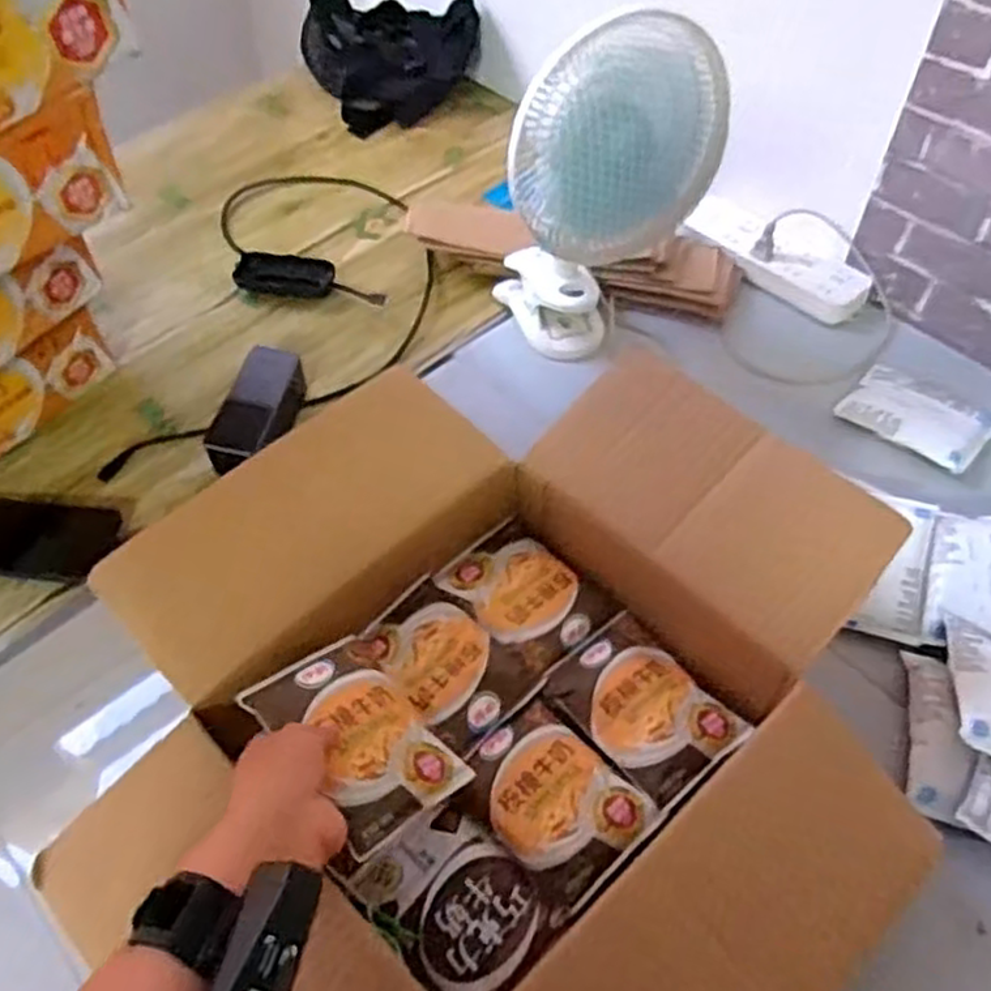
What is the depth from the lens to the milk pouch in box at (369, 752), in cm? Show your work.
Opposite edges: (301, 661), (412, 821)
True span parallel to the image plane ≈ 12.9 cm
Apparent span = √((412 - 301)² + (821 - 661)²) = 195 px
Focal length ≈ 900 px
Distance = focal length · true span / apparent span = 900 · 12.9 / 195 = 59.5 cm
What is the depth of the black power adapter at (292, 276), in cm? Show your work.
Opposite edges: (231, 276), (339, 284)
True span parallel to the image plane ≈ 12.4 cm
Apparent span = √((339 - 231)² + (284 - 276)²) = 108 px
Distance = focal length · true span / apparent span = 900 · 12.4 / 108 = 103.3 cm
